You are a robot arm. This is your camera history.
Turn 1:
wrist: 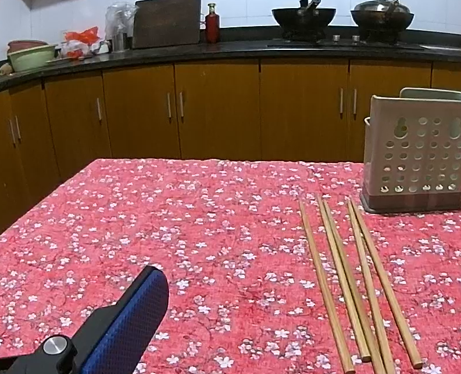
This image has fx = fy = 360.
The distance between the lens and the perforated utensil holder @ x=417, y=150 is 14.5 inches.
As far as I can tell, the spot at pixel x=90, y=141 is 68.4 inches from the camera.
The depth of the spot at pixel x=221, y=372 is 9.0 inches.
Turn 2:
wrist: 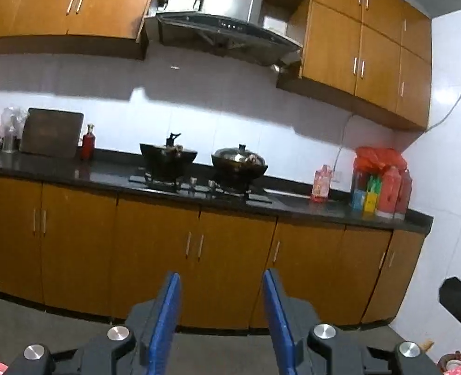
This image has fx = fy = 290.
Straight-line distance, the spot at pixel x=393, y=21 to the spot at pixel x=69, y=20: 82.5 inches.
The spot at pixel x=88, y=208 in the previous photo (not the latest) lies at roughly 18.6 inches from the camera.
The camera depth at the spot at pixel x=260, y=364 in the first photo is 9.1 inches.
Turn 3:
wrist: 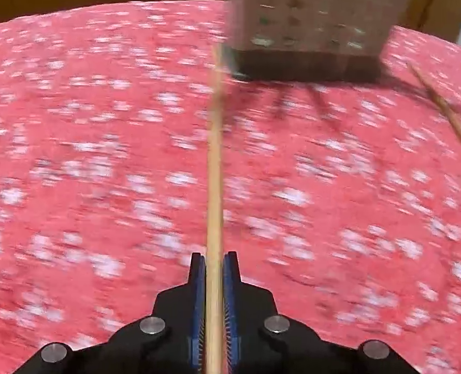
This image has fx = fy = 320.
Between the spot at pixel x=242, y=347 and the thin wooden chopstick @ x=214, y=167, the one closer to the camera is the spot at pixel x=242, y=347.
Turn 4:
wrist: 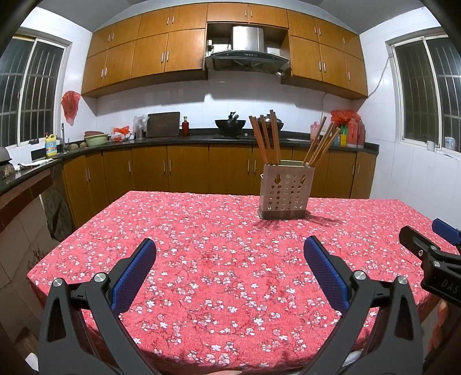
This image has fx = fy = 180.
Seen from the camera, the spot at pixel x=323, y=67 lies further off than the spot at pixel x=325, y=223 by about 41.1 inches.
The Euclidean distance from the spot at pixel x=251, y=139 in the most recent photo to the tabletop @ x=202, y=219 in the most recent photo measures 49.1 inches.
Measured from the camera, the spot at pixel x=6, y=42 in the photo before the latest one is 9.3 inches away.
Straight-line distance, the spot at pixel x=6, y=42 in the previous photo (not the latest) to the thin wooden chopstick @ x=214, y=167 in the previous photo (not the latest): 10.3 inches.
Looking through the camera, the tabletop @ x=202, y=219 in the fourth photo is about 17.3 inches away.
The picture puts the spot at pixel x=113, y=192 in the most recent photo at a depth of 63.4 inches.
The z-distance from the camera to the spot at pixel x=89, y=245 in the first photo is 15.3 inches.
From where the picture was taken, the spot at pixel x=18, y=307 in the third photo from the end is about 46.0 inches away.
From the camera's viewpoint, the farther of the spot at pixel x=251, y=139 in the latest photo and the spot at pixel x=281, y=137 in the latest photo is the spot at pixel x=281, y=137 in the latest photo.
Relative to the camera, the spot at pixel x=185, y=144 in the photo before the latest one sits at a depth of 6.6 inches.
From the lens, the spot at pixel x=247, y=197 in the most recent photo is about 23.1 inches away.
